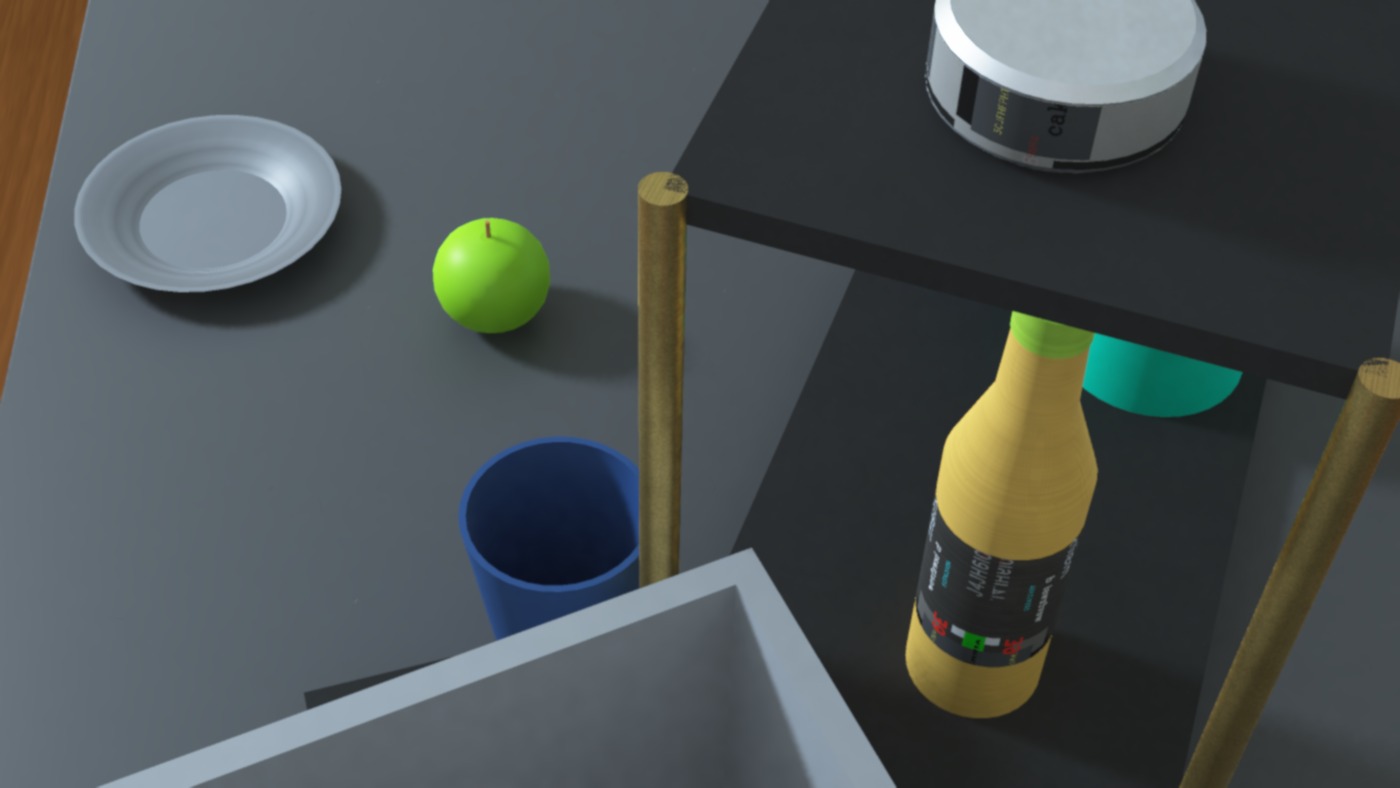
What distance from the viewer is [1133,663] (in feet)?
2.689

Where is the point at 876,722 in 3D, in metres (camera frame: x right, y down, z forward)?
(0.077, 0.143, 0.796)

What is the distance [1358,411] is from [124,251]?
0.679 m

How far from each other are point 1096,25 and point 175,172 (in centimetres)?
62.3

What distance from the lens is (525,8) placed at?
1150 mm

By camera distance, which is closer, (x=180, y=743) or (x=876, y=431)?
(x=180, y=743)

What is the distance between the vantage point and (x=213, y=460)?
90.2cm

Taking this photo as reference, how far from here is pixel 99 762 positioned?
0.789m

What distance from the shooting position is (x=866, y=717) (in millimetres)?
798

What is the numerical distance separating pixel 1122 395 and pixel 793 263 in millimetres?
196

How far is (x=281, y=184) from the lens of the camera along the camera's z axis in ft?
3.372

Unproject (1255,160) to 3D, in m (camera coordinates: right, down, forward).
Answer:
(0.176, -0.074, 0.582)

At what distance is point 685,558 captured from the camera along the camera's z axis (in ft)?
2.849

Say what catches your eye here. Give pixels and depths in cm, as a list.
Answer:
- cup [551, 530]: 81.5 cm
- can [1065, 77]: 55.2 cm

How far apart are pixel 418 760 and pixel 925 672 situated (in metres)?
0.250

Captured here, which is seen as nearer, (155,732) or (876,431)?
(155,732)

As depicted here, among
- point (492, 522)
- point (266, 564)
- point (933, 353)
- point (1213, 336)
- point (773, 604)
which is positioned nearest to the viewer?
point (1213, 336)

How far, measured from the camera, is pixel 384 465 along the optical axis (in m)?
0.902
